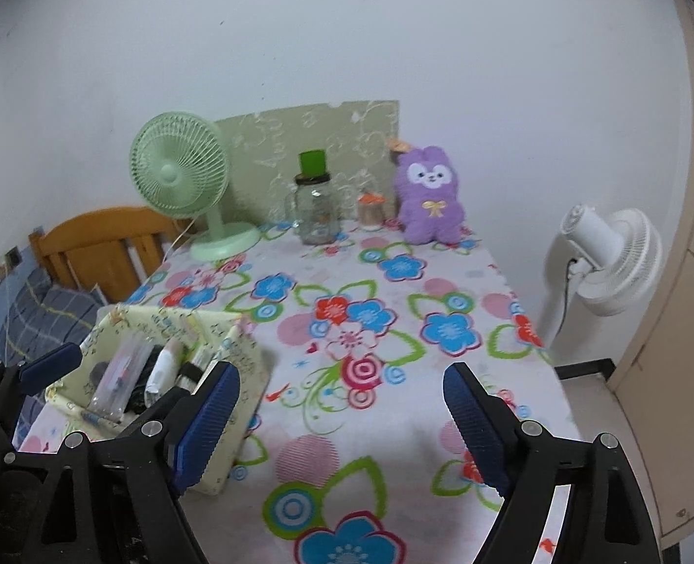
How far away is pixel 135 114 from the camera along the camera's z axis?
578 millimetres

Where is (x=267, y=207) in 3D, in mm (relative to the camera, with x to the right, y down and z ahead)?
(-198, -188, 724)

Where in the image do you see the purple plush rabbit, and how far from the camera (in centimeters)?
(429, 195), 55.8 centimeters

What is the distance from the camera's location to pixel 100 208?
729 millimetres

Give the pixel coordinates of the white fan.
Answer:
(610, 256)

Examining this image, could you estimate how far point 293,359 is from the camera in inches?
13.84

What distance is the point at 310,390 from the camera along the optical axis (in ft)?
1.023

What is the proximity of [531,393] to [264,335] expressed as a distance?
0.342 metres

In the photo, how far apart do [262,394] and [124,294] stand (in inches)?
35.96

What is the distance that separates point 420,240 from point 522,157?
361 mm

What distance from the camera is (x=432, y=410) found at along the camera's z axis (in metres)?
0.277

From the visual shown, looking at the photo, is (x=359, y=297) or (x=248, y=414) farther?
(x=359, y=297)

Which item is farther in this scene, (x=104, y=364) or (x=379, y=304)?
(x=379, y=304)

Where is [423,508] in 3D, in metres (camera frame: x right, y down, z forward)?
(0.064, 0.186, 0.192)

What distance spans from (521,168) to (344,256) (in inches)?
19.48

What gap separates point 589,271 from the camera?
1.846ft

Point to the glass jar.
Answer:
[315, 217]

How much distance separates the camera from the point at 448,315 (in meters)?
0.399

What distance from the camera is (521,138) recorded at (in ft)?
1.880

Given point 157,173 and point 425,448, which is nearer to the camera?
point 425,448
